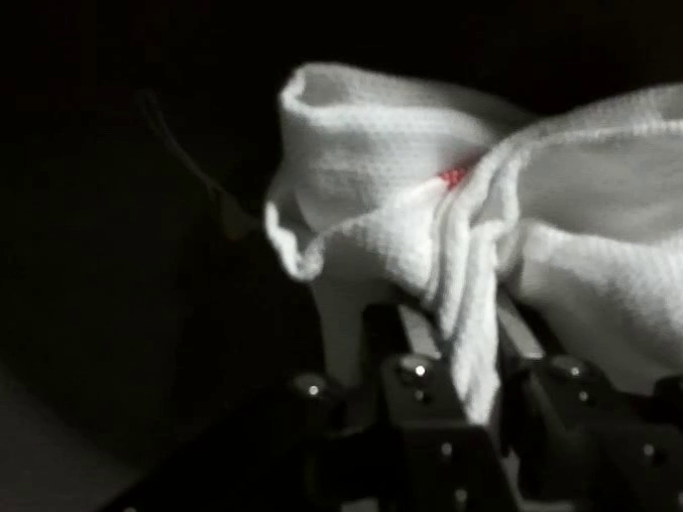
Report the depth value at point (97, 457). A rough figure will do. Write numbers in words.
twenty-two centimetres
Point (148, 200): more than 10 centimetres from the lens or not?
yep
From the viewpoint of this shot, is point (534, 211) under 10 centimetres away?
nope
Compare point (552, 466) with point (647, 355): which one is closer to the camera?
point (552, 466)
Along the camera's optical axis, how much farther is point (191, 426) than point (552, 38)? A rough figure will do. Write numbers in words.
six centimetres
